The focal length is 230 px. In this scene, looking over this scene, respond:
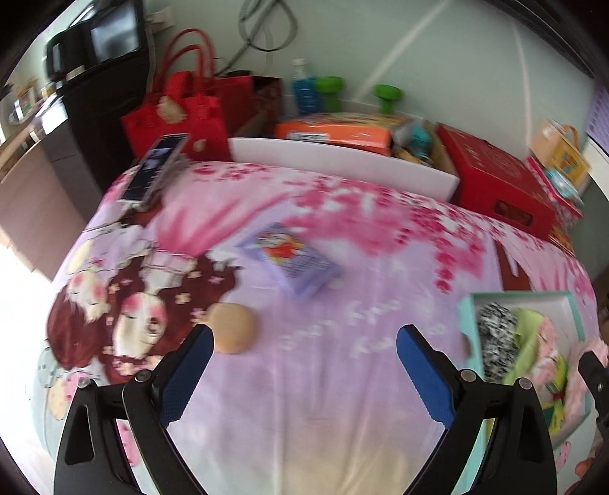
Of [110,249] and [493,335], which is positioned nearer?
[493,335]

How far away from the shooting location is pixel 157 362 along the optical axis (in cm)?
18.7

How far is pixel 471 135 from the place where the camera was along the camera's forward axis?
45.6 cm

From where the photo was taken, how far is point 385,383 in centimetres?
18.4

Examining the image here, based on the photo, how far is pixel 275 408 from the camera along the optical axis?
0.563 ft

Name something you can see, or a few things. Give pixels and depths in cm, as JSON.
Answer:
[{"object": "phone", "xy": [154, 171], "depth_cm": 31.5}, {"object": "purple tissue pack", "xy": [293, 263], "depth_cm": 23.6}, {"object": "red bag", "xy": [179, 114], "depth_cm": 35.0}, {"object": "tan round puff", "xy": [232, 328], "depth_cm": 19.7}]

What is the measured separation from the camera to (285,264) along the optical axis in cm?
23.4

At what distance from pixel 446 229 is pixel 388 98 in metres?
0.374

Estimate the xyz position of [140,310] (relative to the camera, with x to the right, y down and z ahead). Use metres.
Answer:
(-0.186, 0.055, 0.216)

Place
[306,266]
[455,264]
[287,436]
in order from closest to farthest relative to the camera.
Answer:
[287,436]
[306,266]
[455,264]

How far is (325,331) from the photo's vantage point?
0.215m

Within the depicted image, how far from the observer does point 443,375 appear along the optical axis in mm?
66

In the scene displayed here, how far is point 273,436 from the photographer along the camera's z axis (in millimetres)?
157

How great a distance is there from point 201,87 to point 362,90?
405mm

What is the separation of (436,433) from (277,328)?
192 millimetres

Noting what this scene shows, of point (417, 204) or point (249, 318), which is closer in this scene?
point (249, 318)

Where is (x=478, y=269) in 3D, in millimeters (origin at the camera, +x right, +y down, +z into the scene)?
(240, 9, 256)

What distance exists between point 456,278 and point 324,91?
0.496 meters
